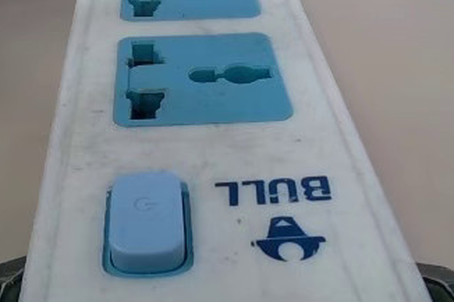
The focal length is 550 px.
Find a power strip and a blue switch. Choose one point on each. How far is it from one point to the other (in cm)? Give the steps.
Power strip: pixel (220, 276), depth ≈ 7.3 cm
Blue switch: pixel (146, 206), depth ≈ 7.7 cm
Difference in the image plane ≈ 1.4 cm
Depth difference = 7.7 - 7.3 = 0.4 cm
Total distance = sqrt(difference in the image plane^2 + depth difference^2) = sqrt(1.4^2 + 0.4^2) = 1.5 cm
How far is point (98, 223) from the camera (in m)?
0.080
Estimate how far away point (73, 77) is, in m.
0.110
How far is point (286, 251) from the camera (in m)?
0.075
